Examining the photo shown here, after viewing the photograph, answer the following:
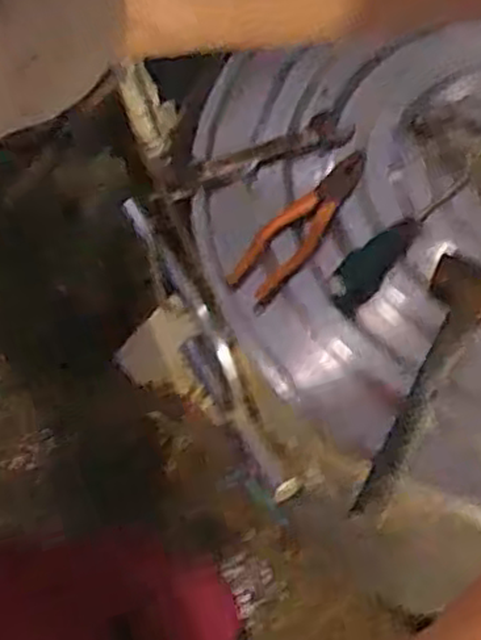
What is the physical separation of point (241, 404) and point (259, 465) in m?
0.064

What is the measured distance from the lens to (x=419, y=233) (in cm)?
73.1

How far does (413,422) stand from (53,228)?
2.734 ft

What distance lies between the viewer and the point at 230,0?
297 mm

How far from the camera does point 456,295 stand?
0.684m

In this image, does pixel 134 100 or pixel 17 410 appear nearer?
pixel 134 100

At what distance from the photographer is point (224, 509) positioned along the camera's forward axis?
170.7 cm

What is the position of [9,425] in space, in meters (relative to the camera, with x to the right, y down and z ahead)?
(-0.465, 0.208, 1.638)

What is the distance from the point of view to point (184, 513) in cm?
170.8

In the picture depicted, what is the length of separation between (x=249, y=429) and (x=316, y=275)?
0.177 meters

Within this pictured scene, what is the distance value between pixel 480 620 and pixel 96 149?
0.848 m

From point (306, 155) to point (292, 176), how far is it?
0.095 ft

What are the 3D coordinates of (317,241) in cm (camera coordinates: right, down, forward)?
(7.5, -7.7, 74.0)

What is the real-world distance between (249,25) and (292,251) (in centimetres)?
44.3

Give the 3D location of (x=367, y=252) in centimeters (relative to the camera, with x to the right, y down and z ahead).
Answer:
(11.9, -6.3, 71.0)

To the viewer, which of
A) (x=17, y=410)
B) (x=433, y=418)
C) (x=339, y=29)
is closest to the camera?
(x=339, y=29)

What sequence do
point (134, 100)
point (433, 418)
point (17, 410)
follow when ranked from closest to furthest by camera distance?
point (433, 418) < point (134, 100) < point (17, 410)

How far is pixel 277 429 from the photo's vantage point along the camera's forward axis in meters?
0.778

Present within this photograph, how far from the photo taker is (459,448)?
0.672m

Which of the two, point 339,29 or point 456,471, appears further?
point 456,471

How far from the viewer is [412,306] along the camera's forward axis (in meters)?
0.719

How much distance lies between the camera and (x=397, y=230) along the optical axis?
72.0 centimetres
